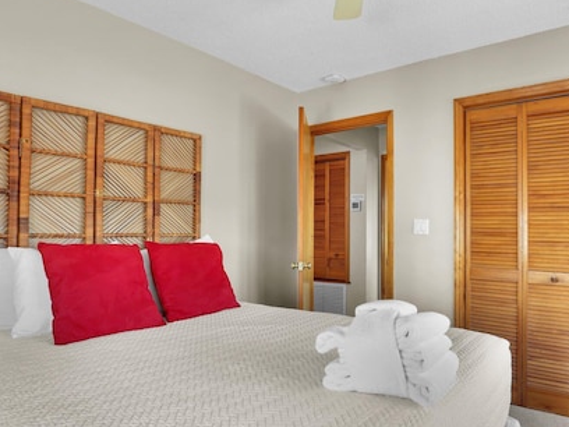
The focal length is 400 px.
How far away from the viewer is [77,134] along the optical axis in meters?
2.53

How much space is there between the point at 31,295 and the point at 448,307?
256 cm

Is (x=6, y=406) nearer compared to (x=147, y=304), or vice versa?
(x=6, y=406)

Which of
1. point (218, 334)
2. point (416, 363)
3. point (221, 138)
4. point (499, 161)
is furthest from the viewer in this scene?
point (221, 138)

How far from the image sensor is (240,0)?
8.06ft

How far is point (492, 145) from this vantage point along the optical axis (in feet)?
9.09

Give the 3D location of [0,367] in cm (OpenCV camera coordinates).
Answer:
(-94, 52, 145)

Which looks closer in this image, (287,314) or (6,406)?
(6,406)

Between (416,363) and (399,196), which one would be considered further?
(399,196)

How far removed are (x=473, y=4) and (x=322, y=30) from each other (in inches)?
37.2

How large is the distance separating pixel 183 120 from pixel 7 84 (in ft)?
3.38

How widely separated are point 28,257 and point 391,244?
7.75ft

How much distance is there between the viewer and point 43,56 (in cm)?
243

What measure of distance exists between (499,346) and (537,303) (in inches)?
48.1

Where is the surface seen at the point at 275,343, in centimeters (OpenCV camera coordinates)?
(-3, 55, 168)

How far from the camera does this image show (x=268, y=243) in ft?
12.0

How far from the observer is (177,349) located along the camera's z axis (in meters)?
1.64

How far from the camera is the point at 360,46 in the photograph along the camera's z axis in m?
2.94

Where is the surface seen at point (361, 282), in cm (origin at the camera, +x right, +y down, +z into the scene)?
(91, 80, 456)

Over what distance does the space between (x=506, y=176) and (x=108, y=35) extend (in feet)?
9.05

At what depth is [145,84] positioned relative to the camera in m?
2.86

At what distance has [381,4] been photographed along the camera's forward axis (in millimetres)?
2395

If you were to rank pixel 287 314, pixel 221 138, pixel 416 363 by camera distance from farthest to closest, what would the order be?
1. pixel 221 138
2. pixel 287 314
3. pixel 416 363
